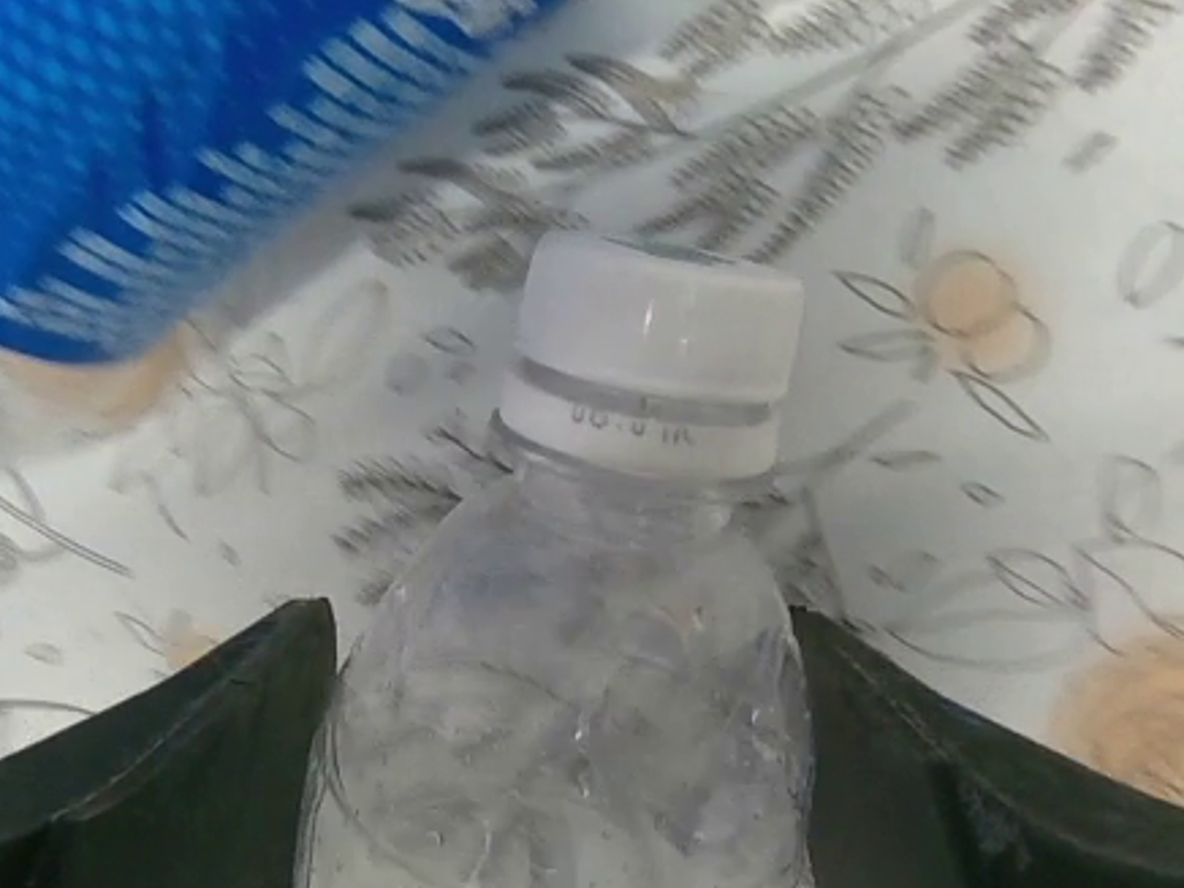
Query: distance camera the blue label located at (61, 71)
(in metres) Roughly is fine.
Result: about 0.09 metres
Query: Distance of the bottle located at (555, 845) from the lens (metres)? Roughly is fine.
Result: about 0.12 metres
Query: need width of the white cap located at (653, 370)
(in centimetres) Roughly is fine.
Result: about 3 centimetres
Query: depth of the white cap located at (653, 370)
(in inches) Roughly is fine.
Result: about 4 inches
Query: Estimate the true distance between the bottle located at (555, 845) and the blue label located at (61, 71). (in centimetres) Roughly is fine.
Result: about 9 centimetres
